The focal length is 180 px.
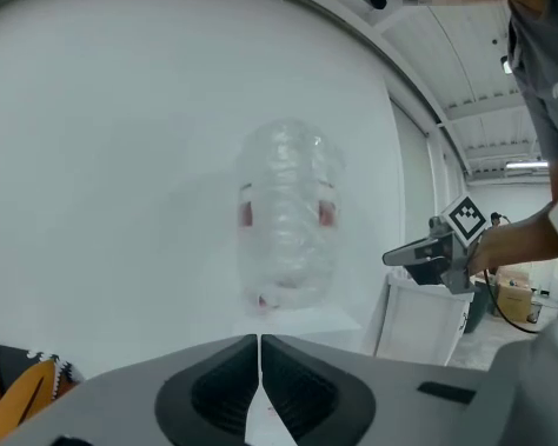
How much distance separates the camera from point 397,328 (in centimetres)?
91.7

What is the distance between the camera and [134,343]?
0.367m

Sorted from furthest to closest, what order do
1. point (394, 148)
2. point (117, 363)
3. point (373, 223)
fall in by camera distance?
point (394, 148) → point (373, 223) → point (117, 363)

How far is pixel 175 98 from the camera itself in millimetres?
472

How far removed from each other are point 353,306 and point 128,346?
3.235 ft

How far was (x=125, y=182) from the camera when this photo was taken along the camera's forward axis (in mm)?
396

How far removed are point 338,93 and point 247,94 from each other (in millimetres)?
547

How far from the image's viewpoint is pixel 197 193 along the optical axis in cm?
49.9

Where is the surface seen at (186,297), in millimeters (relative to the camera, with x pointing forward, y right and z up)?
(461, -279, -221)

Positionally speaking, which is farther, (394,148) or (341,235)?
(394,148)

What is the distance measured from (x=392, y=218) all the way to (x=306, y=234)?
0.938 meters

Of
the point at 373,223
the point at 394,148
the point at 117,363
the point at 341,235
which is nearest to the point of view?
the point at 117,363

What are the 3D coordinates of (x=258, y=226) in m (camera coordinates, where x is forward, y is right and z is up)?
(0.377, -0.044, -0.007)

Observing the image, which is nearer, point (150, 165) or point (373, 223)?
point (150, 165)

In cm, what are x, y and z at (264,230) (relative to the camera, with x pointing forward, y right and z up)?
(36.9, -3.1, -1.4)

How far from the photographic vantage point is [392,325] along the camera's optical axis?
945 millimetres

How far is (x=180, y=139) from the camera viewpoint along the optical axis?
480 mm

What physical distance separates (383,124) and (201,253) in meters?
1.337

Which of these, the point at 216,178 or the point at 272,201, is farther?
the point at 216,178

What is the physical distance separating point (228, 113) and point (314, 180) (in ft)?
1.364

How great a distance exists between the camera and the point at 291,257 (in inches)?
13.87

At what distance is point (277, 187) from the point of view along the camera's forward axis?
1.202 ft

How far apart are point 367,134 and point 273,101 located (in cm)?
60.4
